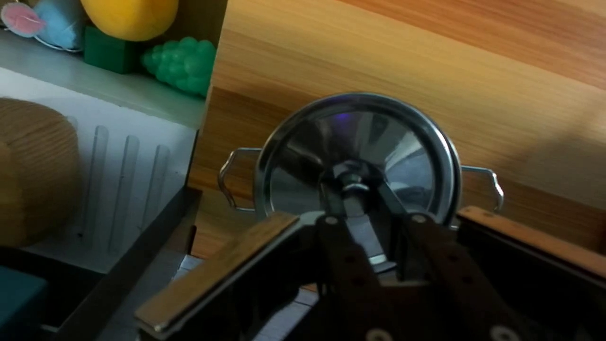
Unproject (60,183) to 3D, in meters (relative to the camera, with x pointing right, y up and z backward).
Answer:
(-0.128, -0.006, -0.184)

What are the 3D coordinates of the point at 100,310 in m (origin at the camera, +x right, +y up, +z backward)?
(-0.074, -0.051, -0.127)

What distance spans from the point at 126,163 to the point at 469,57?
20.7 centimetres

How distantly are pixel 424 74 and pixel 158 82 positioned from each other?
7.99 inches

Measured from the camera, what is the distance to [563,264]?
0.101 metres

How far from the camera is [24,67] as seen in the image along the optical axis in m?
0.213

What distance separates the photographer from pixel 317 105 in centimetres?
17.1

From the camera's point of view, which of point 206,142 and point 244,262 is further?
point 206,142

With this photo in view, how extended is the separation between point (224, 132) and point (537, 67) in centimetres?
17.8

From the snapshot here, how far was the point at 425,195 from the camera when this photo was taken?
0.180 m

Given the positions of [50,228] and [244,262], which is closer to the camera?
[244,262]

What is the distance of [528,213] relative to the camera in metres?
0.218

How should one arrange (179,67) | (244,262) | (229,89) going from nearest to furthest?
(244,262) → (229,89) → (179,67)

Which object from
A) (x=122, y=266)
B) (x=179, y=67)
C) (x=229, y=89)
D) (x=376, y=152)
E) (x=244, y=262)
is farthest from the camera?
(x=179, y=67)

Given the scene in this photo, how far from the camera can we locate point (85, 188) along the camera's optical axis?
21.7cm

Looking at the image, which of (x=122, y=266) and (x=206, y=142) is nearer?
(x=122, y=266)

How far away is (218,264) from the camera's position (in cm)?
10.1

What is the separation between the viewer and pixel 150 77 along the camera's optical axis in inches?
11.29

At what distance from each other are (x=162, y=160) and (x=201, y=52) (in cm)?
9.5

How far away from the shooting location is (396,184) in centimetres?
17.8

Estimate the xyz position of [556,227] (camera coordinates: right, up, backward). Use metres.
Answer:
(0.160, -0.036, -0.220)

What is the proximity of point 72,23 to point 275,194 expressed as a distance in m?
0.209

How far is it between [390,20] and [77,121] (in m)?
0.187
